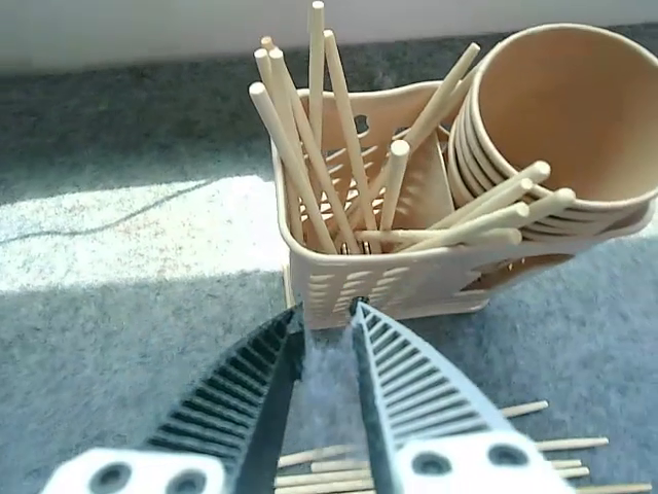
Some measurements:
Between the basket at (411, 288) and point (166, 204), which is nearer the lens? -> The basket at (411, 288), I think.
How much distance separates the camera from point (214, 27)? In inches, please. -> It's 14.0 in away.
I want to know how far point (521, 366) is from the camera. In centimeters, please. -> The camera is 31.4 cm from point (521, 366).
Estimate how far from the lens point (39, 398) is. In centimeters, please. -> Around 28.6 cm.
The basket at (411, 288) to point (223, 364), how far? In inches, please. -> That's roughly 5.8 in.
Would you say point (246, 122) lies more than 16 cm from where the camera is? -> yep
